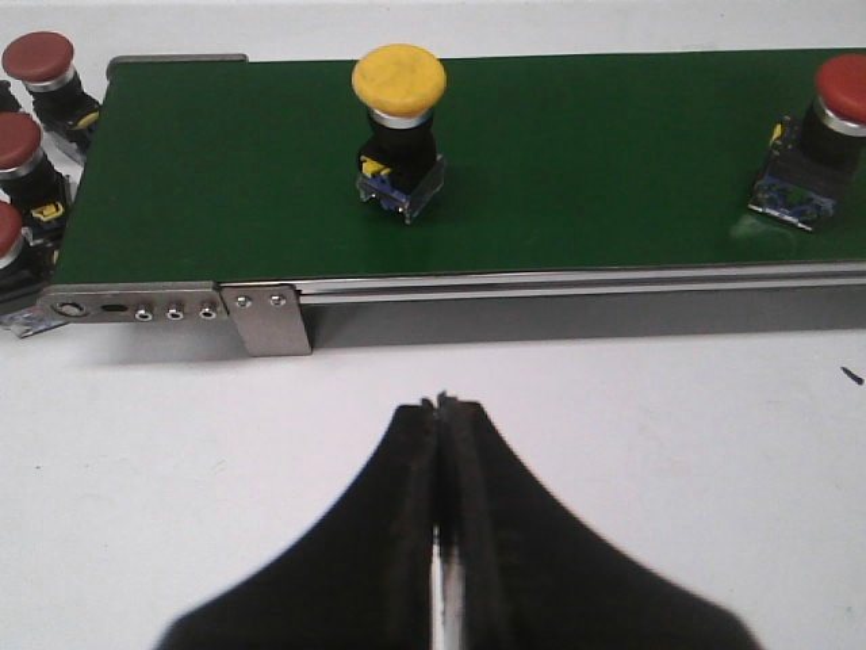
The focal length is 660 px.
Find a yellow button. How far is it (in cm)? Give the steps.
Position in the image: (398, 80)
Endpoints: (356, 65), (441, 93)
Apparent span = √((441 − 356)² + (93 − 65)²) = 89 px
Actual span ≈ 3.7 cm
Distance from the camera = focal length × actual span ÷ apparent span = 660 × 3.7 ÷ 89 = 27.4 cm
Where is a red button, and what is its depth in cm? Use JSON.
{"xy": [840, 80], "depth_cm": 29.4}
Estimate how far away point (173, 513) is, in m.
0.319
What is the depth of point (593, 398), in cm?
35.4
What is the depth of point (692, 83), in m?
0.378
